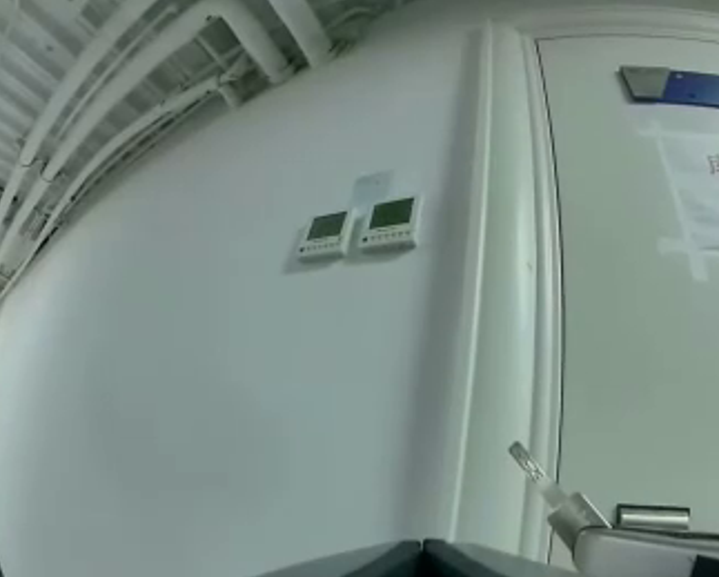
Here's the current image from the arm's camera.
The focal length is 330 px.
By my estimate, the surface at [559, 130] is 17.9 inches from the camera.
Straight-line distance, the surface at [559, 130] to the surface at [450, 181]: 7.4 inches.
In this image, the depth of the surface at [185, 108] is roughly 52.4 inches.
The depth of the surface at [450, 181] is 18.9 inches.
